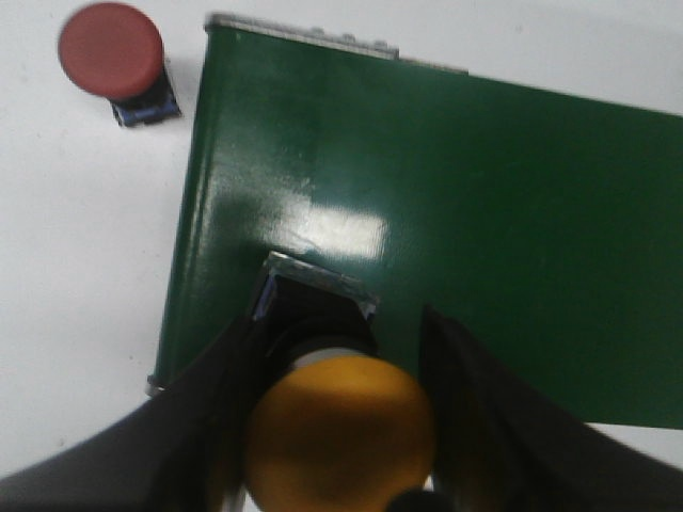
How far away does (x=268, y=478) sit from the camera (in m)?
0.10

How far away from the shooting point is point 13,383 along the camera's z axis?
0.868 ft

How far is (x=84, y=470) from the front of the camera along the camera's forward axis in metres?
0.06

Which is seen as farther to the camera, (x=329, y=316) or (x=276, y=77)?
(x=276, y=77)

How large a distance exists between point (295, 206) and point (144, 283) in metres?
0.11

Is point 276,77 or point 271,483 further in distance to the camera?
point 276,77

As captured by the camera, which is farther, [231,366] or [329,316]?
[329,316]

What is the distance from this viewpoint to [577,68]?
0.31m

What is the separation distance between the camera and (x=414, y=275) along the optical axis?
0.23 metres

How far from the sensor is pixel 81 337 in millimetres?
270

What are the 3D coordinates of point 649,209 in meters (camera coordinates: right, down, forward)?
(0.143, -0.011, 0.247)

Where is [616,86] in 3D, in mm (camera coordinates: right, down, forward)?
(165, -88, 318)

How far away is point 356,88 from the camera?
0.22 m

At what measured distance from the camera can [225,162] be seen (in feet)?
0.70

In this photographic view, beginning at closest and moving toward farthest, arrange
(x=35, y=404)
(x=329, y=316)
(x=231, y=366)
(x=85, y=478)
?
1. (x=85, y=478)
2. (x=231, y=366)
3. (x=329, y=316)
4. (x=35, y=404)

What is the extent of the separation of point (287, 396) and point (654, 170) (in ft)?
0.73

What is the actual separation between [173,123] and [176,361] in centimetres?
12.9

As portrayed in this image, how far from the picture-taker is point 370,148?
0.22 m

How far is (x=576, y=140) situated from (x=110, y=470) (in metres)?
0.23

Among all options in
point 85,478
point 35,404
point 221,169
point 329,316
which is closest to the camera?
point 85,478

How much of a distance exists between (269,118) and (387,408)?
0.14 m

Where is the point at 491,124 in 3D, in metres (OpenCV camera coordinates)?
(0.066, -0.048, 0.233)
